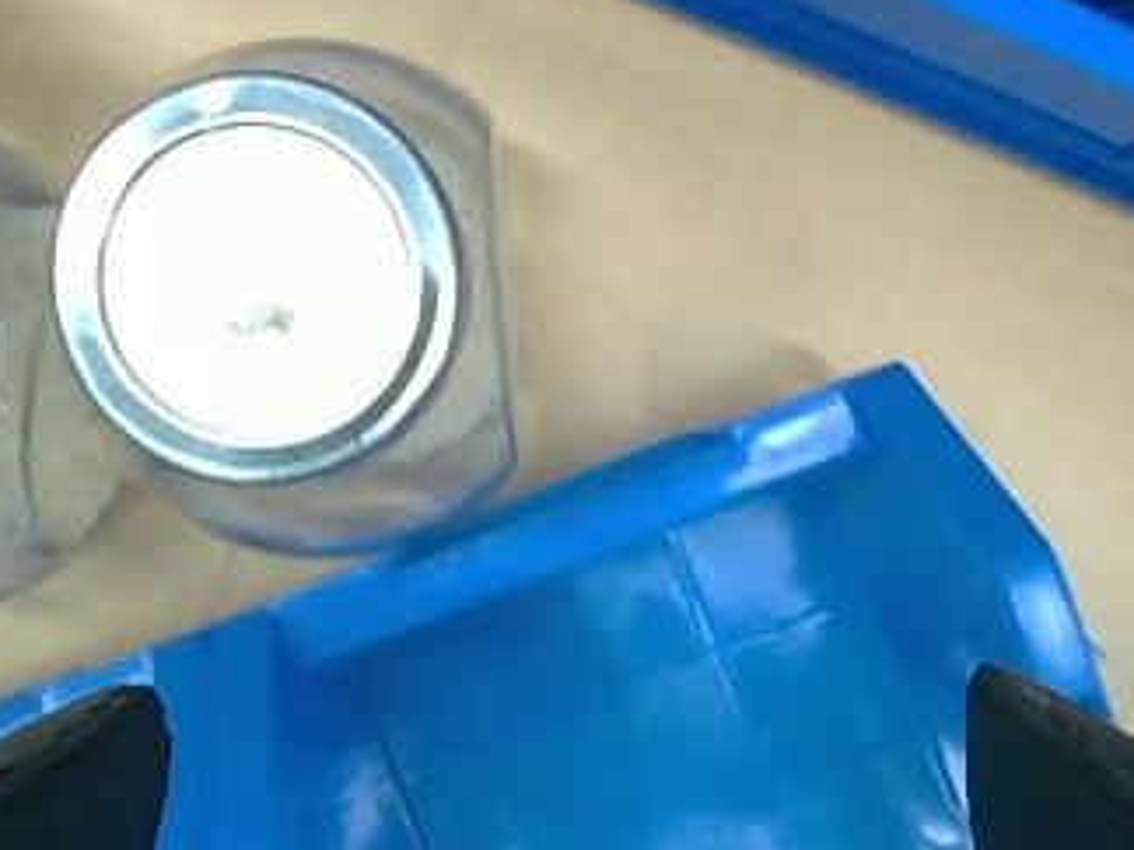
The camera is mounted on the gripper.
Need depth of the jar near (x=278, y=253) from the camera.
0.228 m
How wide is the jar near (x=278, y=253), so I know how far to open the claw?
0.072 m
